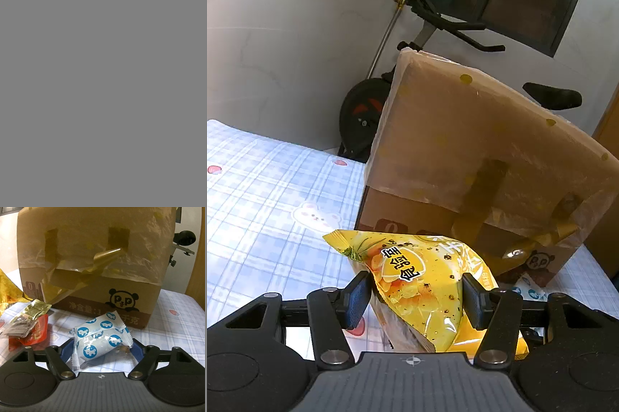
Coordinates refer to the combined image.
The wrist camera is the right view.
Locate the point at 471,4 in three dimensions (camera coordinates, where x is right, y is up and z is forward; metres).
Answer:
(0.329, 1.177, 1.194)

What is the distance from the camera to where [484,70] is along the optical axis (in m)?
1.17

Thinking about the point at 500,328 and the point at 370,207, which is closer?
the point at 500,328

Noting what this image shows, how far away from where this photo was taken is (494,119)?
209mm

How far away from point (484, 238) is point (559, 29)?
1290 mm

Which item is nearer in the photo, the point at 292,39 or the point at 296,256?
the point at 296,256

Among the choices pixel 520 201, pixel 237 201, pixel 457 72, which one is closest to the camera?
pixel 457 72

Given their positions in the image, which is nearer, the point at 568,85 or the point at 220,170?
the point at 220,170

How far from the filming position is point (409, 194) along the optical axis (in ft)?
0.86

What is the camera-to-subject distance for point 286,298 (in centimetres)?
22.7

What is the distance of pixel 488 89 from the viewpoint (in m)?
0.20

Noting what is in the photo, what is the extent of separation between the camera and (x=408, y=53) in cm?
19.1

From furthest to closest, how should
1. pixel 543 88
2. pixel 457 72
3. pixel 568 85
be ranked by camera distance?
pixel 568 85 → pixel 543 88 → pixel 457 72

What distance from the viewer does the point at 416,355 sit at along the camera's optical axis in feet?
0.20

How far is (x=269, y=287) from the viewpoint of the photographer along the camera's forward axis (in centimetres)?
22.9

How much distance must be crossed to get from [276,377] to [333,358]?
16 mm

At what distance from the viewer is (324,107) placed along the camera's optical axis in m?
1.27

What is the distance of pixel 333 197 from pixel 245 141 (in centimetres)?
23.4

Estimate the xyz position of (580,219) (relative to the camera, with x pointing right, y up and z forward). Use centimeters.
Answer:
(19.9, -1.5, 27.2)

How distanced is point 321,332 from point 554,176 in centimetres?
24.6

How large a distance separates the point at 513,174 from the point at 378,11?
1.40m

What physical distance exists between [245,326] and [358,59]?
1.47m

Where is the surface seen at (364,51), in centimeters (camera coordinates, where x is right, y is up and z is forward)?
(-27.0, 84.3, 126.3)
